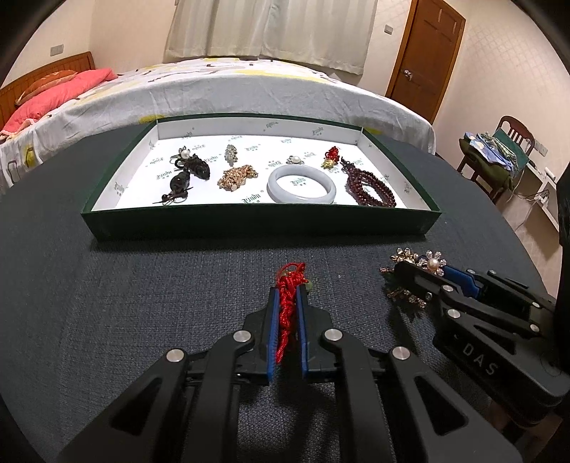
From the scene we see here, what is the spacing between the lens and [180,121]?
0.256 metres

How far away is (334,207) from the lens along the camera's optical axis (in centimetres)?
15.2

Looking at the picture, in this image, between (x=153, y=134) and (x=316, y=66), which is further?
(x=316, y=66)

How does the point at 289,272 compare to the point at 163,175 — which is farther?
the point at 163,175

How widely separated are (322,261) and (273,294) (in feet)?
0.210

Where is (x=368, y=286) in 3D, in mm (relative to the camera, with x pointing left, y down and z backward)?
(-61, 36, -155)

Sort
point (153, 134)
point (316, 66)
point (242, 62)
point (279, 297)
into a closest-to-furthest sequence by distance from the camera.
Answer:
point (279, 297), point (153, 134), point (242, 62), point (316, 66)

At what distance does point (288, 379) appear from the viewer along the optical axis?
10.3cm

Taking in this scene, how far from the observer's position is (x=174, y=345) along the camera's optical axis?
0.343ft

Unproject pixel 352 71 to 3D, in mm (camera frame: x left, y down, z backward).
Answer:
(-566, -1477, -1431)

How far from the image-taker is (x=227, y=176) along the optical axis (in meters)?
0.200

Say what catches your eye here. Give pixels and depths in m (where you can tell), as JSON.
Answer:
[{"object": "chair", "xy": [486, 169]}, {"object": "red knotted cord charm", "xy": [288, 306]}, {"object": "white bangle", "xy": [301, 185]}, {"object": "brooch", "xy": [417, 264]}, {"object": "gold chain", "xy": [237, 176]}, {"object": "green tray", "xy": [249, 223], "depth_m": 0.151}]

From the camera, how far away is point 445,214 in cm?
25.5

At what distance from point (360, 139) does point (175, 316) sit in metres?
0.351

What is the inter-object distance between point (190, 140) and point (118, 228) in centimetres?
19.0

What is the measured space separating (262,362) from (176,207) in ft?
0.355

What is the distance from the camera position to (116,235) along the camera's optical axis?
13.5 centimetres

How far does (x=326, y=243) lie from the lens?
177mm
